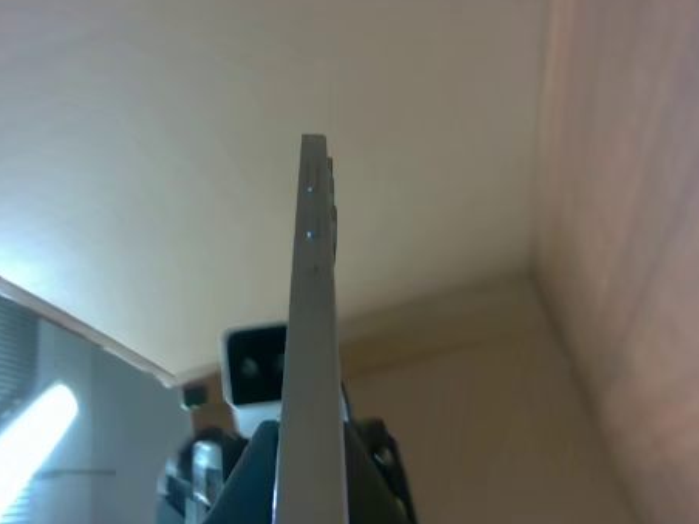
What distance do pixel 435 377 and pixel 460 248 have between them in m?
0.235

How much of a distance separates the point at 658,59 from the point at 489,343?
625 mm

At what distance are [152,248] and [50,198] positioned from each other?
0.143 metres

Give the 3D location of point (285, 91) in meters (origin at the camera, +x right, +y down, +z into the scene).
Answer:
(-0.066, -0.172, 0.502)

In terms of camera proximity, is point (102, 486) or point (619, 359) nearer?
point (619, 359)

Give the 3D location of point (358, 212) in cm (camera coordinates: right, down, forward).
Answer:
(1.0, -6.8, 69.3)

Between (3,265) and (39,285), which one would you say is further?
(39,285)

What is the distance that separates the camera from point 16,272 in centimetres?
60.8

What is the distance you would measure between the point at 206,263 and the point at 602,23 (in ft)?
1.737

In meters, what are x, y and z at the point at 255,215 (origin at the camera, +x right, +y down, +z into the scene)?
(-0.122, -0.060, 0.641)

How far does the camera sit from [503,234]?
837 millimetres

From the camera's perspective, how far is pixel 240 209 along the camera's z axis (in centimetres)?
62.4

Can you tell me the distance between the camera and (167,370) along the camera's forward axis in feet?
3.085

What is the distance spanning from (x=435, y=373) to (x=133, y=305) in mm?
521

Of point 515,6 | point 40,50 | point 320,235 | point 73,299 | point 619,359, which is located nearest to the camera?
point 320,235

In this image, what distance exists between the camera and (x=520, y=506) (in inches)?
31.18

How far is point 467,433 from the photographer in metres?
0.849

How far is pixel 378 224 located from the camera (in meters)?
0.729

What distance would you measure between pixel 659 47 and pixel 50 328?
196.7 centimetres

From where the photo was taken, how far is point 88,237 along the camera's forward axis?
59.0 cm

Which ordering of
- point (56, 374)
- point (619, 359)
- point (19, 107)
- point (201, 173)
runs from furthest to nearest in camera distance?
1. point (56, 374)
2. point (619, 359)
3. point (201, 173)
4. point (19, 107)

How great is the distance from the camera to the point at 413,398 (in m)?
0.889

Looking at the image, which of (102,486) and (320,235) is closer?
(320,235)
